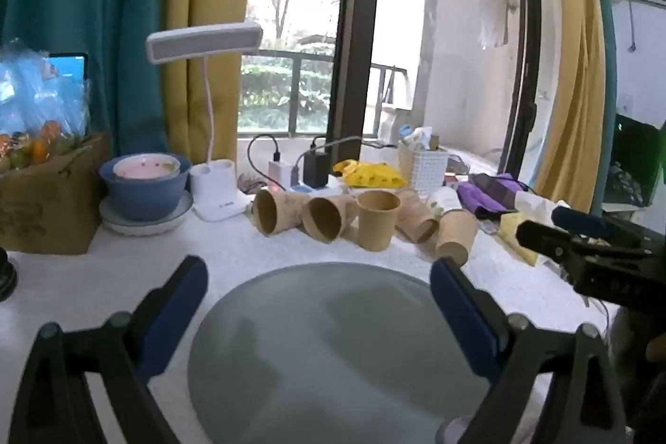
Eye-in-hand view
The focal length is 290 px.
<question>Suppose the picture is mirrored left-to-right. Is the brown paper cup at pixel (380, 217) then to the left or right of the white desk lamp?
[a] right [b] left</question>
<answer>b</answer>
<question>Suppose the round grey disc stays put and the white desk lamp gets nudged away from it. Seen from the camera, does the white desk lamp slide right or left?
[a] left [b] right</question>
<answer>a</answer>
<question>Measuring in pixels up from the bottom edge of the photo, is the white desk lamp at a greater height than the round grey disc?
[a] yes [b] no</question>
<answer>a</answer>
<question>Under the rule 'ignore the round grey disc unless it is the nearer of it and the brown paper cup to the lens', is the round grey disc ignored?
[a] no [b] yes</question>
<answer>a</answer>
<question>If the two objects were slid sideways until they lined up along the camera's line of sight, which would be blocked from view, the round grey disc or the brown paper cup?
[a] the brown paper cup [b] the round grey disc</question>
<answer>a</answer>
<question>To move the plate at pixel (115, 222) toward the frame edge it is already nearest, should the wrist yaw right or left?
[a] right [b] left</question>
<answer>a</answer>
